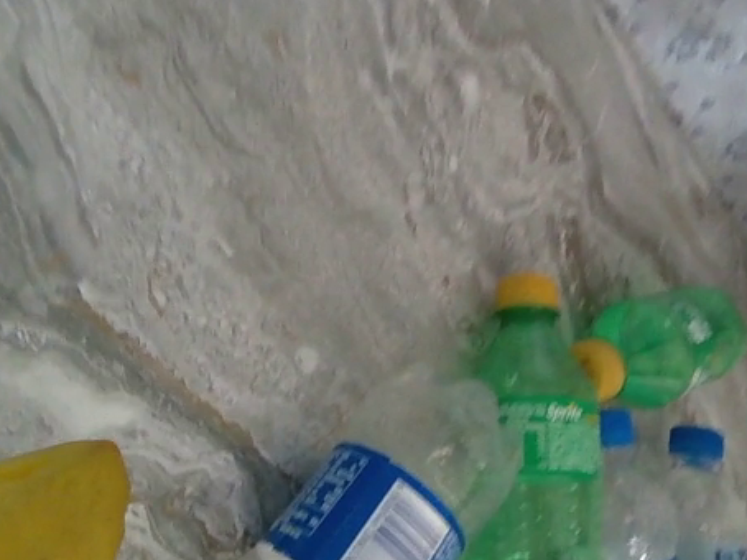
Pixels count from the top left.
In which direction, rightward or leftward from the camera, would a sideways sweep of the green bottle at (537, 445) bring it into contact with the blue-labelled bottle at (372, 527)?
Leftward.
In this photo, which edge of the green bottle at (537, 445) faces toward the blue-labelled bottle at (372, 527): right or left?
Left.
